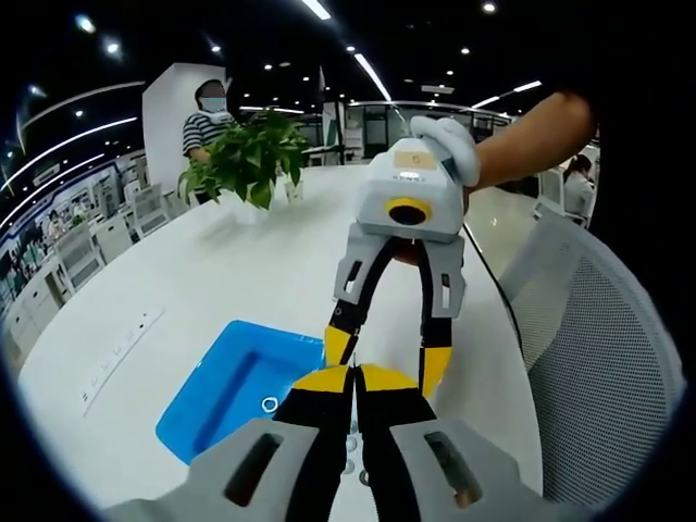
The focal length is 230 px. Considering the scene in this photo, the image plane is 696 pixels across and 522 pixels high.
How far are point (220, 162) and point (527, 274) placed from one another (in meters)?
0.709

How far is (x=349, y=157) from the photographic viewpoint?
582.3 centimetres

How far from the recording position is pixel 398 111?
5.081 meters

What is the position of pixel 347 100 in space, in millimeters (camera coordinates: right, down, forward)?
(-144, -4169, 4889)

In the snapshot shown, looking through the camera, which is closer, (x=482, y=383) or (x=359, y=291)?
(x=359, y=291)

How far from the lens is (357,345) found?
26.5 centimetres

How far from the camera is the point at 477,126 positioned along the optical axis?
15.046 feet

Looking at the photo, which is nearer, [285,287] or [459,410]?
[459,410]

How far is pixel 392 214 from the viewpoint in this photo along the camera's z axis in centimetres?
13.7

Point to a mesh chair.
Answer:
(586, 349)

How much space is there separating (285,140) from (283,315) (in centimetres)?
47.0

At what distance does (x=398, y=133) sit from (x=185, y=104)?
509.8 cm

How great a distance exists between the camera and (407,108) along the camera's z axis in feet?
16.312

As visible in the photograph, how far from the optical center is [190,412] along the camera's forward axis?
0.144m

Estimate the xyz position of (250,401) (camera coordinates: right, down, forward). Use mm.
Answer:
(-108, 148, 192)

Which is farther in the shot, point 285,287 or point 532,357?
point 285,287

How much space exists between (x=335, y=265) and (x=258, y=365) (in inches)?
9.18

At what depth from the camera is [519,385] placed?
18.2 centimetres
